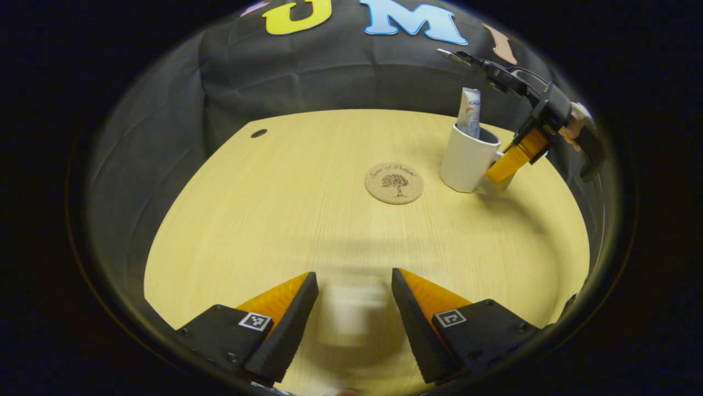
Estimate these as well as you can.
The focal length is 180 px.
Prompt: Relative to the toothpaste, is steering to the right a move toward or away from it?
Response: Toward.

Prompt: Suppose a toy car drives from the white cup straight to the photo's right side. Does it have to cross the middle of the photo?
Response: No.

